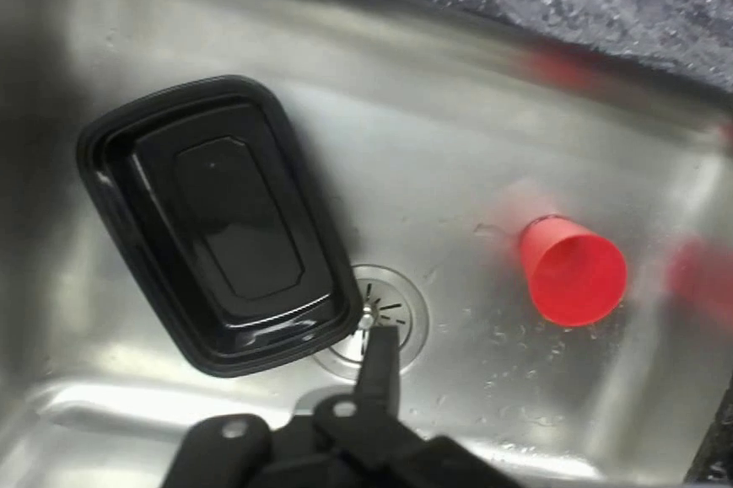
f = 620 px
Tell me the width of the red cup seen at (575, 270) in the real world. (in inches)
approximately 3 inches

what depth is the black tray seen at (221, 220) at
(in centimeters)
approximately 50 centimeters

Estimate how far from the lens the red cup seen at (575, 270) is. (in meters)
approximately 0.47 meters

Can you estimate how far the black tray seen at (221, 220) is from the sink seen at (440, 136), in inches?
approximately 8 inches

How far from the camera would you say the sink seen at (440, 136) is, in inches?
approximately 20 inches

